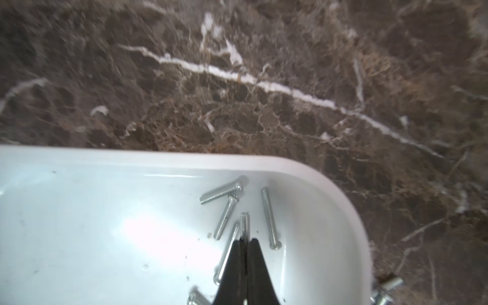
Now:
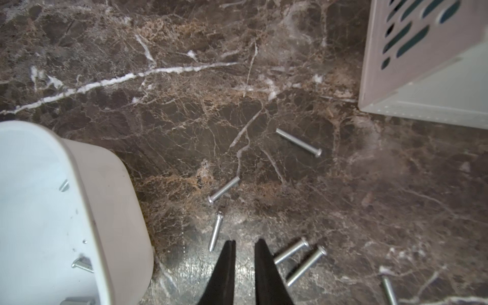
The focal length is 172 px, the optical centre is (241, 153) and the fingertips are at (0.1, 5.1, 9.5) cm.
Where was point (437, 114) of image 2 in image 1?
out of view
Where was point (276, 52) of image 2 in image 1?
[481, 168]
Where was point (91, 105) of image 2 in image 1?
[269, 112]
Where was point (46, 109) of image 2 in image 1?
[208, 82]
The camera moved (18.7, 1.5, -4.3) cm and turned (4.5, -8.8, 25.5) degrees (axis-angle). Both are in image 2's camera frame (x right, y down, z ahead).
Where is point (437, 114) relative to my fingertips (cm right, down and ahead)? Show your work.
In image 1: out of view, so can't triangulate
Depth by eye ~ 13.3 cm
Right of the camera ~ 15.2 cm
Down from the camera ~ -2.8 cm
Offset = (right, down, depth) - fingertips = (15.2, -2.8, 13.3) - (0.1, 5.1, 9.5) = (15.1, -7.9, 3.8) cm
Between the fingers? no
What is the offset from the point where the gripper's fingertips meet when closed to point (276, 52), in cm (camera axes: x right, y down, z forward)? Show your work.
In image 1: (481, 168)
Lens distortion: small
Without the rotation = (481, 168) rotated by (-4.5, 8.8, -25.5) degrees = (554, 48)
Shift in x = 554 - 276 = 278 px
Pixels from centre = 554 - 241 = 313 px
Depth = (focal length * move right - pixels from centre * move ahead) / shift = (172 * 18.7 - 313 * (-4.3)) / 278 = (3216.4 - (-1345.9)) / 278 = 4562.3 / 278 = 16.4 cm
Right of the camera ~ 3.3 cm
Down from the camera ~ -9.0 cm
Offset = (right, down, depth) - fingertips = (3.3, -9.0, 16.4) - (0.1, 5.1, 9.5) = (3.2, -14.1, 6.9) cm
Between the fingers? no
